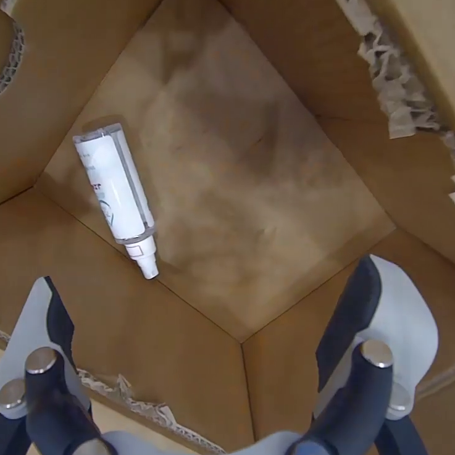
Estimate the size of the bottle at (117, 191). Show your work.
Actual span ~ 14.1 cm
Edges: (96, 130), (147, 279)
Apparent span = sqrt((147 - 96)**2 + (279 - 130)**2) = 157 px
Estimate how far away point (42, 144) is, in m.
0.216
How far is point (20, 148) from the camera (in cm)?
18.8
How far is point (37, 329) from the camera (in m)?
0.089
